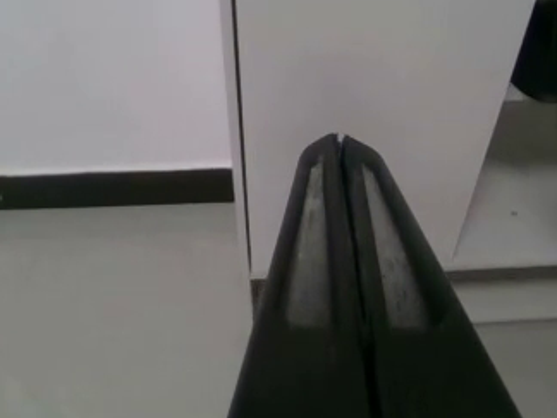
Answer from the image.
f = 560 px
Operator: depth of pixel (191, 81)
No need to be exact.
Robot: 31in
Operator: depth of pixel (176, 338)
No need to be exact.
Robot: 31in
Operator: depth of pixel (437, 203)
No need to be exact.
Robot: 23in
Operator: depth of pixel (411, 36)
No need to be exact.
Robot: 17in
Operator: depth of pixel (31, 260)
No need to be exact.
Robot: 34in
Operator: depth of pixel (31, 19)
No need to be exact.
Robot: 28in
